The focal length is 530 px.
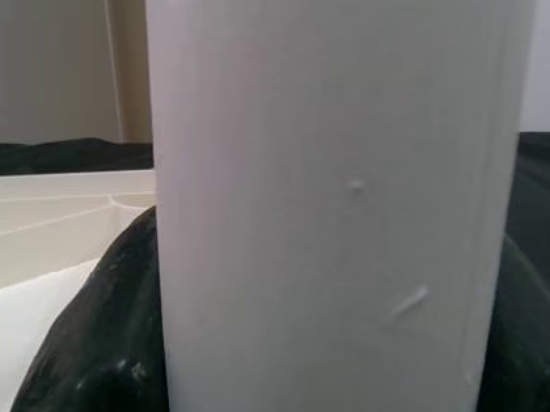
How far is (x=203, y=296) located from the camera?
0.057 metres

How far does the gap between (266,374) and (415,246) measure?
0.021m

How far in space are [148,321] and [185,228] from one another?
0.012 meters

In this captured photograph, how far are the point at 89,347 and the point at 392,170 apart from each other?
3.7cm

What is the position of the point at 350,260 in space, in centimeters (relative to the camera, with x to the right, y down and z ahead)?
(0.7, 0.5, 5.4)

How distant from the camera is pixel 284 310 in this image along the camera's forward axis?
0.055m

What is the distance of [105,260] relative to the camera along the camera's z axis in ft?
0.228

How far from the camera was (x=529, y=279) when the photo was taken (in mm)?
65

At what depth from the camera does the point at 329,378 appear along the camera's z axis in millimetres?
57

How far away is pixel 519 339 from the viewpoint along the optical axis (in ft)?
0.194

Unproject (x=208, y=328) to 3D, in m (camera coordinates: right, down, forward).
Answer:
(-0.007, 0.013, 0.058)

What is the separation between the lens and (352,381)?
2.25 inches

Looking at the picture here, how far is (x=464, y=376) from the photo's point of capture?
6.1 centimetres

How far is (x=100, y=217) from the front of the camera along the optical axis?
0.978 ft

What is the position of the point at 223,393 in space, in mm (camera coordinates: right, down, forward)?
(-6, 20, 59)
